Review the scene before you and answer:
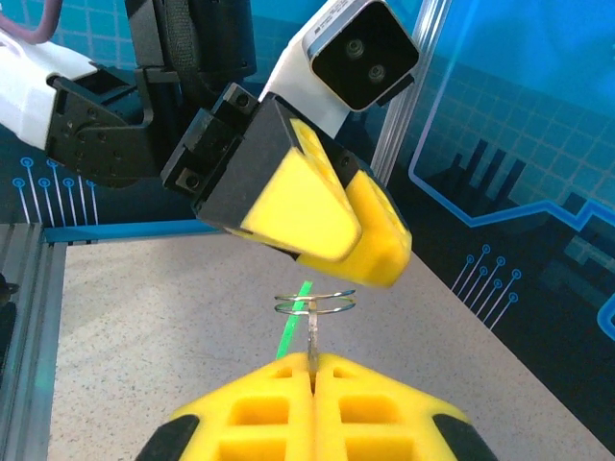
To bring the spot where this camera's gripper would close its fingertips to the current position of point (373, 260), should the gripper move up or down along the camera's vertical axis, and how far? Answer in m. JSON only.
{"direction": "up", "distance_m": 0.023}

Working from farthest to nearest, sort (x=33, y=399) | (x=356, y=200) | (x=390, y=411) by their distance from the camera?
(x=33, y=399) > (x=356, y=200) > (x=390, y=411)

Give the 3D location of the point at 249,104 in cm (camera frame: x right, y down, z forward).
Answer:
(-2.8, -6.1, 17.5)

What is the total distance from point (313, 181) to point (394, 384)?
7.5 centimetres

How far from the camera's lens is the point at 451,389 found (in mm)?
577

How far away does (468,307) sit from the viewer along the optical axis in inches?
29.69

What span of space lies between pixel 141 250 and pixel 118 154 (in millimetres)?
497

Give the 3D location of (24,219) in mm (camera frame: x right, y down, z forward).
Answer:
(-520, -27, 680)

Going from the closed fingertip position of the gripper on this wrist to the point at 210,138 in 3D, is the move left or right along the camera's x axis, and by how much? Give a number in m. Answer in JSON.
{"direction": "left", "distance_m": 0.046}

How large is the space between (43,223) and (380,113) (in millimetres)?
731

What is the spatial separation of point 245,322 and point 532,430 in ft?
1.50

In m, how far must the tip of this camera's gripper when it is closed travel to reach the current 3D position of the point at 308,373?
0.01

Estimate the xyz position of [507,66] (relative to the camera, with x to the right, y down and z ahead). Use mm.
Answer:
(349, -294, 653)

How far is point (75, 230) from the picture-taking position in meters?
0.72

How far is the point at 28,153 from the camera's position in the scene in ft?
2.03

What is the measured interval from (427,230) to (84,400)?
2.297 feet

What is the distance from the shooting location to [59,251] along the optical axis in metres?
0.66

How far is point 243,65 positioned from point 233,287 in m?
0.49

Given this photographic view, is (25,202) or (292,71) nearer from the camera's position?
(292,71)

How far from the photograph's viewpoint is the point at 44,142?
24.1cm

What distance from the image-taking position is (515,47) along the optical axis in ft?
2.09

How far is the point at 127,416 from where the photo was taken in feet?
1.46

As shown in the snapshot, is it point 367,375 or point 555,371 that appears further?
point 555,371

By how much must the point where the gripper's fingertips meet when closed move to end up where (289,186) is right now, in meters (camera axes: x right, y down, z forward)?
(-0.008, -0.051, 0.038)

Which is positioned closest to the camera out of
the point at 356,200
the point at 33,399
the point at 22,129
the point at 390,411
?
the point at 390,411

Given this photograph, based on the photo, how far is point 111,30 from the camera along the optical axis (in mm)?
568

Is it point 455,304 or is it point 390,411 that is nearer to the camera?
point 390,411
